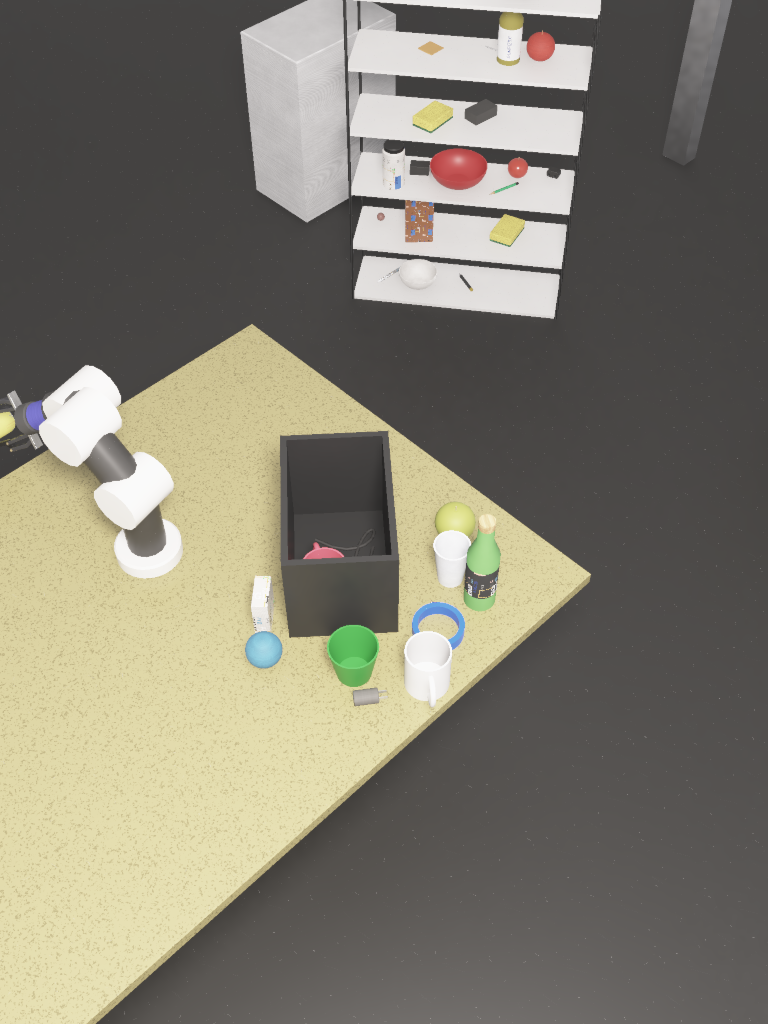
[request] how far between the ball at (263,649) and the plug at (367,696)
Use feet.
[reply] 0.7 ft
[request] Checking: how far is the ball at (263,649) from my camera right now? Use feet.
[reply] 6.7 ft
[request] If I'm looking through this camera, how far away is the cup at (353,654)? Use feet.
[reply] 6.9 ft
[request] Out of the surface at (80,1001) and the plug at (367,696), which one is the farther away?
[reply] The plug at (367,696)
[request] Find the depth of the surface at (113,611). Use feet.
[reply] 7.1 ft
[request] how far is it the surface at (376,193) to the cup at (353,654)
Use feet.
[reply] 6.0 ft
